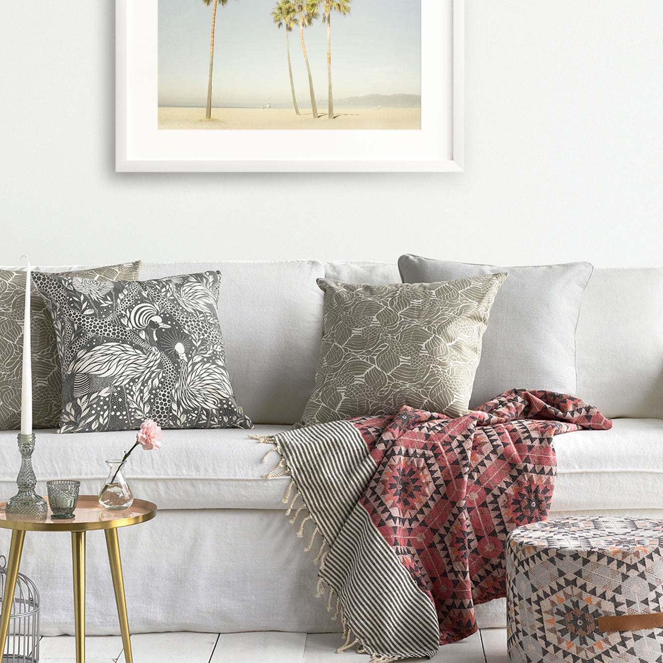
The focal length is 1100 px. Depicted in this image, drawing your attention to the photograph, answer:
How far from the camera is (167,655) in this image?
98.7 inches

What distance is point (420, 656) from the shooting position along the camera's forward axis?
8.16 ft

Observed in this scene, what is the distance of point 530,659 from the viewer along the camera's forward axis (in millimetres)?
2331

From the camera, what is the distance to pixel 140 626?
2.64 m

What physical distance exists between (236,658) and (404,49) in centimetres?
202

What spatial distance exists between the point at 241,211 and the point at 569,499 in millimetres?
1498

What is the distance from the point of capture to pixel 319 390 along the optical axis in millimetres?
2927

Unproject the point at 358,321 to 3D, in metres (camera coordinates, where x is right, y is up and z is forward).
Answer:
(0.07, 0.03, 2.95)

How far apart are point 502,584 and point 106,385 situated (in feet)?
3.54

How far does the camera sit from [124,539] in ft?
8.65

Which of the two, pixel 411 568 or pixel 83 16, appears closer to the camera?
pixel 411 568

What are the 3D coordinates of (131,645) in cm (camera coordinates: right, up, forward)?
(-45, -71, 252)

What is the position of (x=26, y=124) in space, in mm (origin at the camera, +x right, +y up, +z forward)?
(-996, 675, 3527)

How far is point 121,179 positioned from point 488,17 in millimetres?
1317

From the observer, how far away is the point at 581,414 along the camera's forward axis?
2868 millimetres

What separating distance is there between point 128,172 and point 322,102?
0.67 metres

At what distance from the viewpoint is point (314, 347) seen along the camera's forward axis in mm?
3155

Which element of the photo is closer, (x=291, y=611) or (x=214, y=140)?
(x=291, y=611)

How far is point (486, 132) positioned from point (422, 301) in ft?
3.04

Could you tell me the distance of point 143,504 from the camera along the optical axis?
237 centimetres
